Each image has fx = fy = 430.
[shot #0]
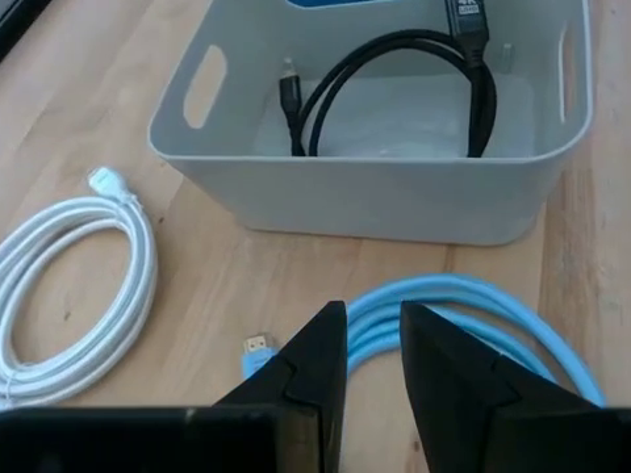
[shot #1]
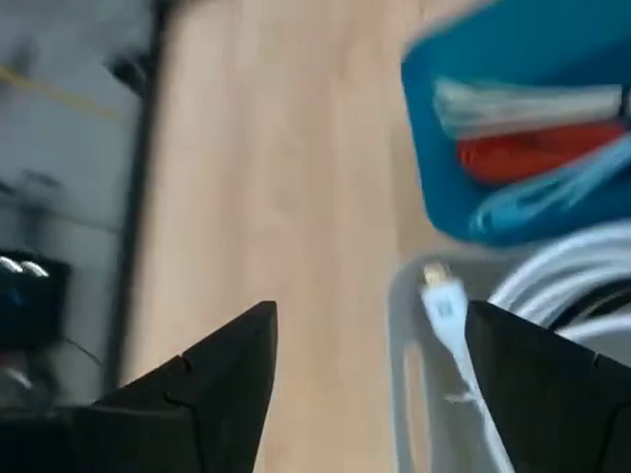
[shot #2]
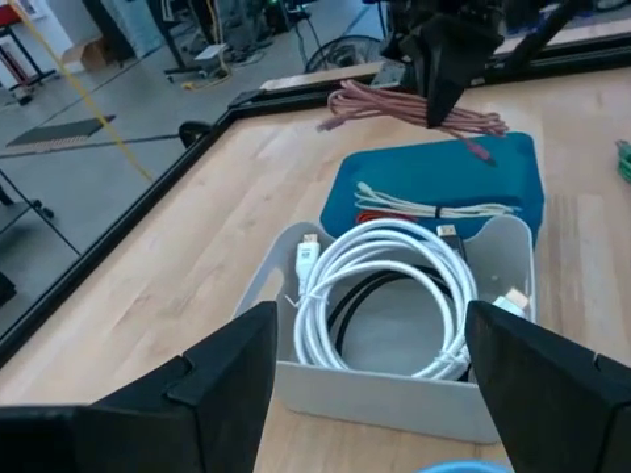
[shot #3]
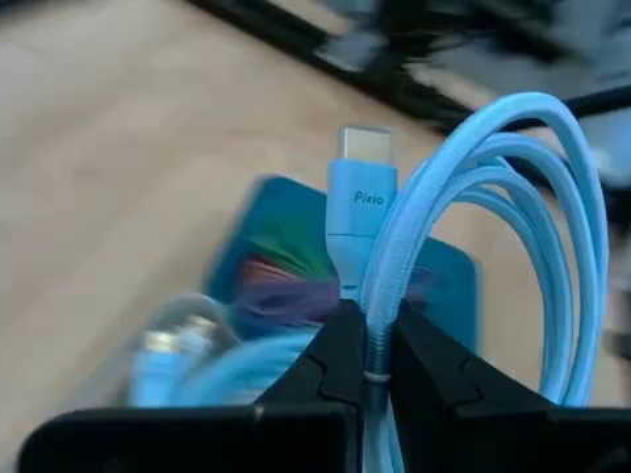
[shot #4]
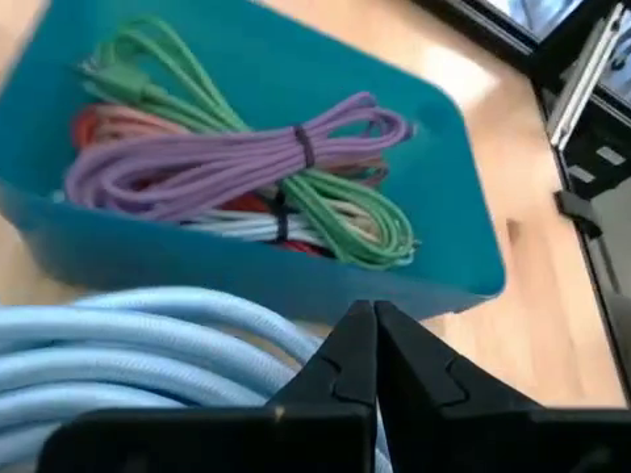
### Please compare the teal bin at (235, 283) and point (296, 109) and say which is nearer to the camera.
The teal bin at (235, 283)

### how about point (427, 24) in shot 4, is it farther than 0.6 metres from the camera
Nope

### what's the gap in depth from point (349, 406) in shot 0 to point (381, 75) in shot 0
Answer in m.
0.093 metres

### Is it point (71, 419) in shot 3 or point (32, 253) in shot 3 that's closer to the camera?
Point (71, 419) in shot 3

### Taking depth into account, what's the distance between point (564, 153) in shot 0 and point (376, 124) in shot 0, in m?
0.149 metres

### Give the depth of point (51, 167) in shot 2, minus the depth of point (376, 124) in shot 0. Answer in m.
3.547 metres

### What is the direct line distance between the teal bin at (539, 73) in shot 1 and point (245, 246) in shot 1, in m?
0.255 metres

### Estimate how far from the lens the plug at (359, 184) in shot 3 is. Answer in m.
0.123 metres

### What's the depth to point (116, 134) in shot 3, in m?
0.412 metres

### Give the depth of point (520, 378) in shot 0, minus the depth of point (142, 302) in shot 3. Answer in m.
-0.251 metres

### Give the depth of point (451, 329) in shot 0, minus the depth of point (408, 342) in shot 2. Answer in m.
-0.252 metres

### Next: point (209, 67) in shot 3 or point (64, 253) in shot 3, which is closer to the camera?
Point (64, 253) in shot 3

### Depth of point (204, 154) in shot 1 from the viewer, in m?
0.449 metres

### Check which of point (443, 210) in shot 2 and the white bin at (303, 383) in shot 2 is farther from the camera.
Point (443, 210) in shot 2

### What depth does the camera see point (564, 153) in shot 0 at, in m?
0.147 metres

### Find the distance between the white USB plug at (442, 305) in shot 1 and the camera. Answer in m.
0.188 metres

